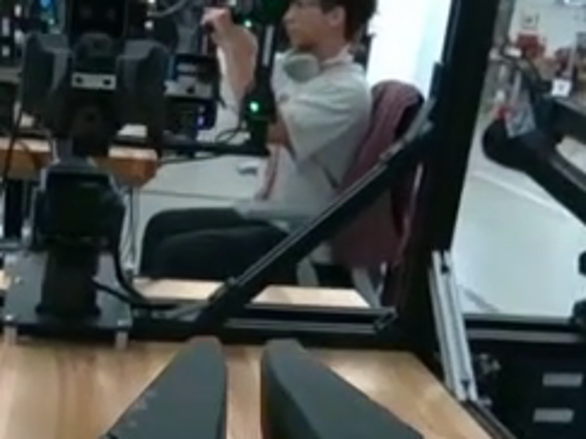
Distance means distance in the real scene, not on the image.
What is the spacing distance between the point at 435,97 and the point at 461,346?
247mm

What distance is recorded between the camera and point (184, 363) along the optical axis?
0.095 meters

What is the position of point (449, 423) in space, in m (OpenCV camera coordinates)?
(0.135, 0.181, 0.712)

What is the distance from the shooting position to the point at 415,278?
84.4cm

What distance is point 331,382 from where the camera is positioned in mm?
91

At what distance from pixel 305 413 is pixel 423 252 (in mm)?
766

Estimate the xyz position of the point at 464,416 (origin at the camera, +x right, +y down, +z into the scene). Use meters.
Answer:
(0.152, 0.179, 0.733)

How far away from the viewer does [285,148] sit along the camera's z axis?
218.3 cm

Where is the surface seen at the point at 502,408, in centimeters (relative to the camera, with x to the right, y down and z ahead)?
(22.9, 21.2, 90.6)

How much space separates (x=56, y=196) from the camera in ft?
2.361

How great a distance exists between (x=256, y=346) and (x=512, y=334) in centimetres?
29.5

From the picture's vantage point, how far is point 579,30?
198.18 inches

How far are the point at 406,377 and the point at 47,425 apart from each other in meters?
0.367

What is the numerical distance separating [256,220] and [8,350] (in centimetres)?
160.8

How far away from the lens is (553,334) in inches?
36.41

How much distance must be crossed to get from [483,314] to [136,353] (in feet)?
1.409

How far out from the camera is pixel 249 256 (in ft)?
7.393

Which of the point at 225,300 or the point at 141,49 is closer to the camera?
the point at 141,49

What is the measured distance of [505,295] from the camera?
3.752 m

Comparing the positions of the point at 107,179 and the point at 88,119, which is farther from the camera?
the point at 107,179
